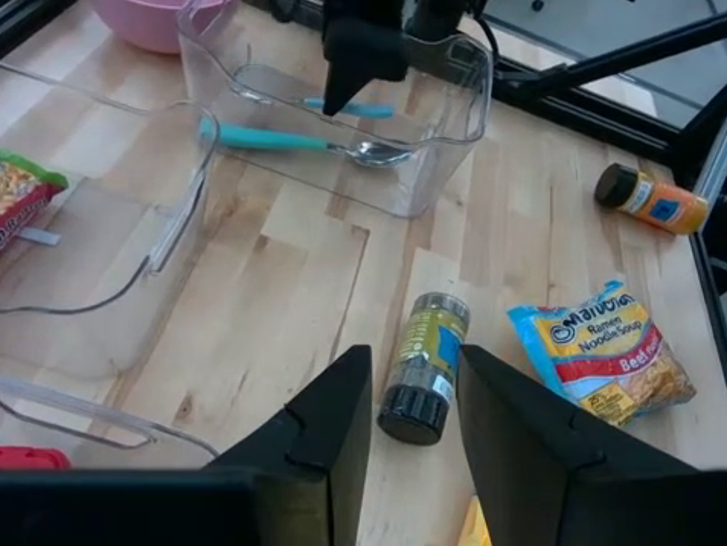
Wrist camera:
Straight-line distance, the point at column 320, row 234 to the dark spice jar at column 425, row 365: 16 centimeters.
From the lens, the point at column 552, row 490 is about 6 centimeters away.
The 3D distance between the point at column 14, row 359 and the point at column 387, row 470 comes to 25 centimeters.
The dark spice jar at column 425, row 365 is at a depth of 33 centimeters.
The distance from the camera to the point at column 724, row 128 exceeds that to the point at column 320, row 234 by 15 centimeters.
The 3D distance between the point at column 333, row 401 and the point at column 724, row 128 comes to 69 centimeters.
